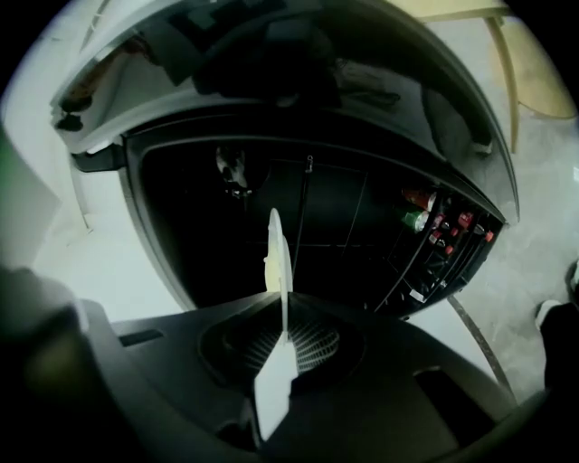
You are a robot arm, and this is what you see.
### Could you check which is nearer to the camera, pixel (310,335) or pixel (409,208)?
The closer one is pixel (310,335).

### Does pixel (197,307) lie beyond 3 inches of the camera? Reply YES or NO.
YES

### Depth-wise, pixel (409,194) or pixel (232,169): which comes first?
Pixel (232,169) is in front.

